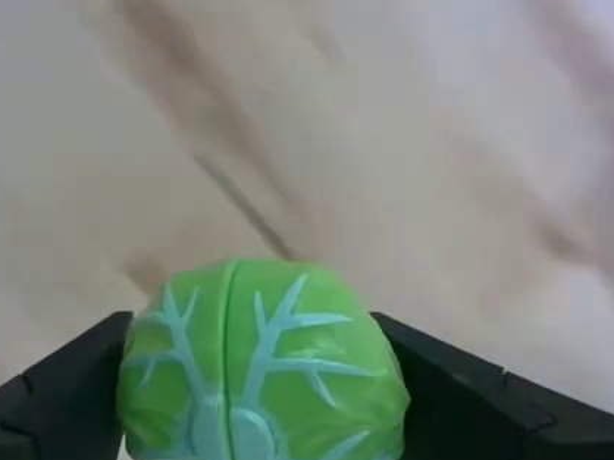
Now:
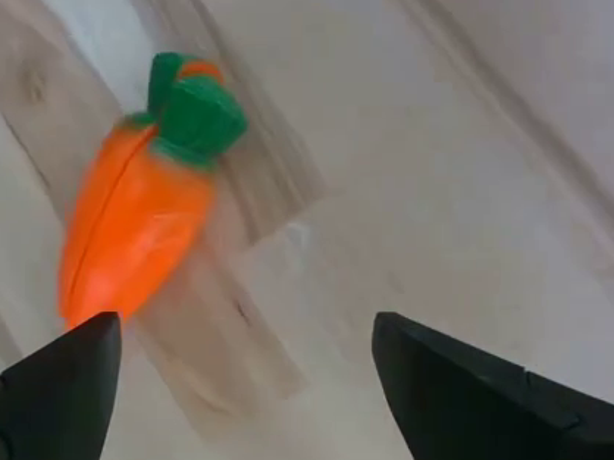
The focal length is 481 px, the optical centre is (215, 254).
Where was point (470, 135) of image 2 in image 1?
out of view
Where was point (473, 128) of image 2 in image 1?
out of view
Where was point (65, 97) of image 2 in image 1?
out of view
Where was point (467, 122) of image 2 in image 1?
out of view
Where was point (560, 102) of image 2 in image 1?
out of view
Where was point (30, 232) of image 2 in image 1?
out of view
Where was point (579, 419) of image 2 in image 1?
on the gripper
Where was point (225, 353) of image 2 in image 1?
out of view
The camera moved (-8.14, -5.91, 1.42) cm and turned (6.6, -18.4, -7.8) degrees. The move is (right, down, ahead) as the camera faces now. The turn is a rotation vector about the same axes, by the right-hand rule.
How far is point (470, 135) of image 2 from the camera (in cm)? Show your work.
In image 1: out of view, so can't triangulate
Estimated depth ~ 14.7 cm
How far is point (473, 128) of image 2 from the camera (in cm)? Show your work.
In image 1: out of view, so can't triangulate
Estimated depth ~ 14.7 cm
